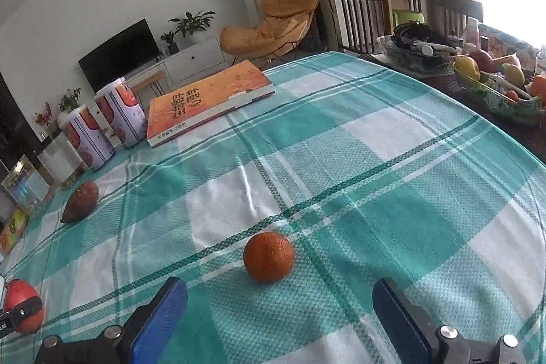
Could you tell me the width of the little round brown-orange fruit seen at (268, 257)? No need to be exact. Spell it out.
thirty-two millimetres
Which one is farther, camera-wise: the little round brown-orange fruit seen at (268, 257) or the orange book?
the orange book
Between the little round brown-orange fruit seen at (268, 257) and the orange book seen at (183, 109), what's the distance? No need to be exact. Spell it out.
three hundred eight millimetres
